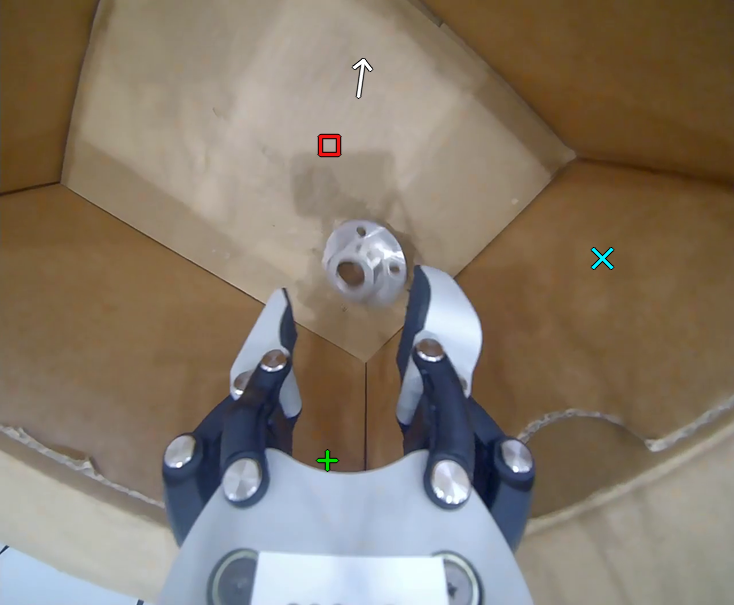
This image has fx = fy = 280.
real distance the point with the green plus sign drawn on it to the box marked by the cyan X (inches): 7.2
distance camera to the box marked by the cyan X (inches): 4.5
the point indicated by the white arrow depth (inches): 5.8
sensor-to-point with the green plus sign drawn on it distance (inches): 6.5
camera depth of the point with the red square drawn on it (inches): 6.7
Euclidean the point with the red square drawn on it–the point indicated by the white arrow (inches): 1.9
